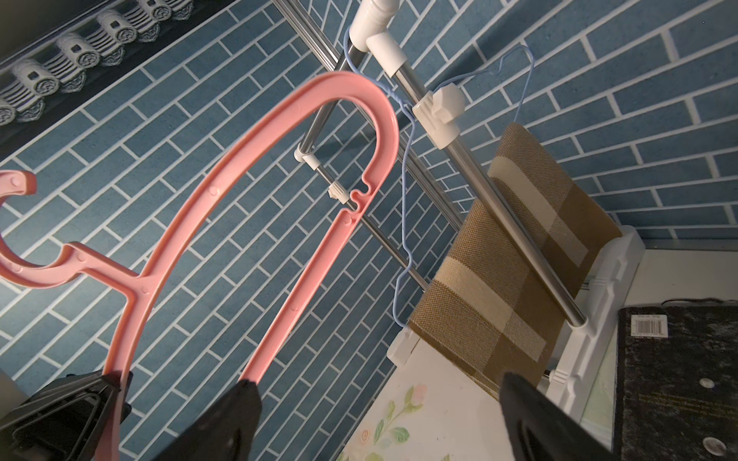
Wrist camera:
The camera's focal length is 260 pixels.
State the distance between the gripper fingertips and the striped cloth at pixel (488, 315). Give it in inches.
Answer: The striped cloth sits 10.0 in from the gripper's fingertips.
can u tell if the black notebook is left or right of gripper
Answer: The lateral correction needed for the black notebook is to the right.
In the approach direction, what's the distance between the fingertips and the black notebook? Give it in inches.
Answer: Along the gripper's pointing direction, the black notebook lies ahead of the fingertips by 6.7 in.
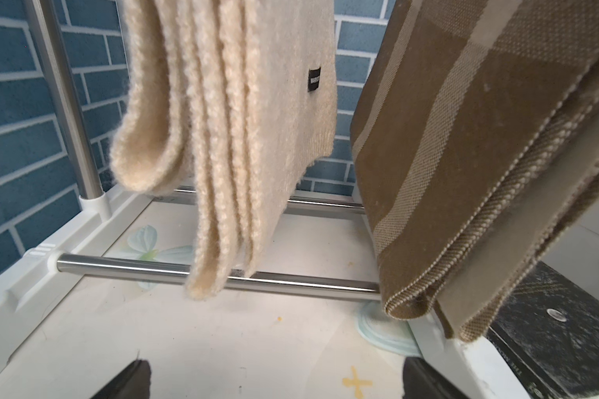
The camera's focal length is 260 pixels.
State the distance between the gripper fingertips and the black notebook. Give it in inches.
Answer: The black notebook sits 12.2 in from the gripper's fingertips.
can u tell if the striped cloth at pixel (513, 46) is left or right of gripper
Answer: The lateral correction needed for the striped cloth at pixel (513, 46) is to the right.
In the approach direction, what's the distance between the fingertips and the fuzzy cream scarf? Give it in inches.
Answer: Along the gripper's pointing direction, the fuzzy cream scarf lies ahead of the fingertips by 1.6 in.
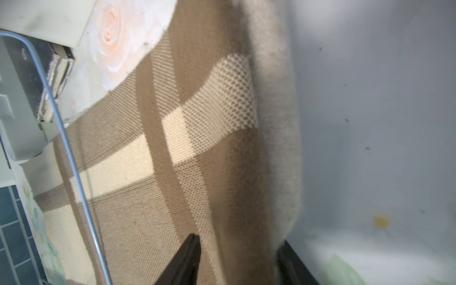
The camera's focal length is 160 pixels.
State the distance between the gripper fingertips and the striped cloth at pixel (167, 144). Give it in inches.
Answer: The striped cloth sits 2.9 in from the gripper's fingertips.
